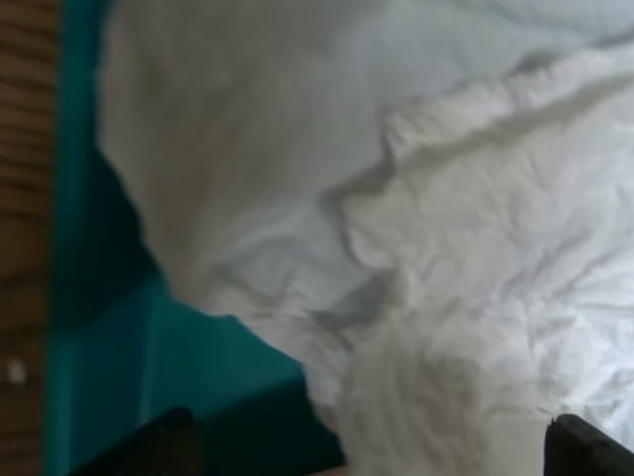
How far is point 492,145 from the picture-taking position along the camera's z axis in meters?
0.107

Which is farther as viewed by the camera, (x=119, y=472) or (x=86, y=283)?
(x=86, y=283)

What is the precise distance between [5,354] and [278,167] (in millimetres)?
81

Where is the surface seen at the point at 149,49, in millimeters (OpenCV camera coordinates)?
(-32, -36, 104)

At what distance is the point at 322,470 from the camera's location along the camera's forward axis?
0.447ft

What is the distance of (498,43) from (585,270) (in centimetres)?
5.4

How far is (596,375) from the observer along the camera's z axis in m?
0.119

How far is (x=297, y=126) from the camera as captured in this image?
0.356ft

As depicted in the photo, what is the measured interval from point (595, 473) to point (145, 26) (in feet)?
0.358

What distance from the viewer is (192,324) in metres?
0.125

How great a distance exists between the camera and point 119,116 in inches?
4.11

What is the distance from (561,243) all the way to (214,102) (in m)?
0.080

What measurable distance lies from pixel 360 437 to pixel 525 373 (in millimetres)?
42

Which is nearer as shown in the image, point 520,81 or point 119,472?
point 119,472

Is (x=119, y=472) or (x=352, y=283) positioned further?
(x=352, y=283)

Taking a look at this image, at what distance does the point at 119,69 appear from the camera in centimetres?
10.2

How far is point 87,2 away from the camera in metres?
0.098

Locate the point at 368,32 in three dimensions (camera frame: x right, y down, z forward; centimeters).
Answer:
(1.1, -4.3, 10.8)

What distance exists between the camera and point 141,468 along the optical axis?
0.244 ft

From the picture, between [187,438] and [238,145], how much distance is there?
57 mm

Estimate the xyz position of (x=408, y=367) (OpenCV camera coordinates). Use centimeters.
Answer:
(2.1, 2.9, 11.5)
